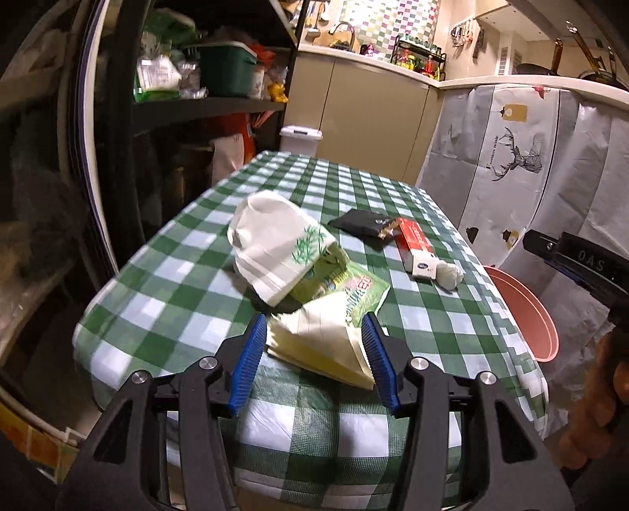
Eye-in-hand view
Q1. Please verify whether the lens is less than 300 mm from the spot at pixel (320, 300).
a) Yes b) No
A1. a

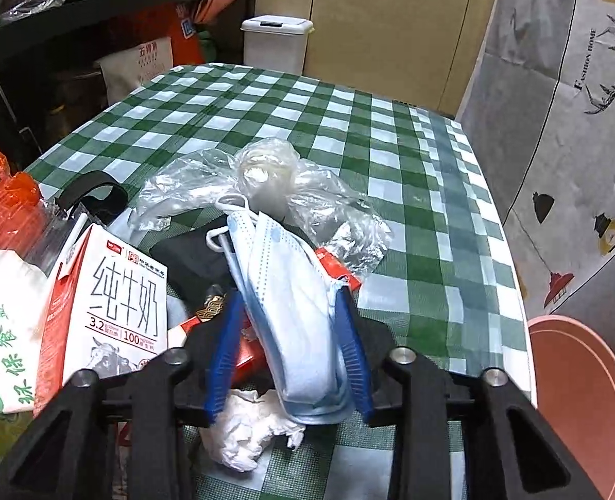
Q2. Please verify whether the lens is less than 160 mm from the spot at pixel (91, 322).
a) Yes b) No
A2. a

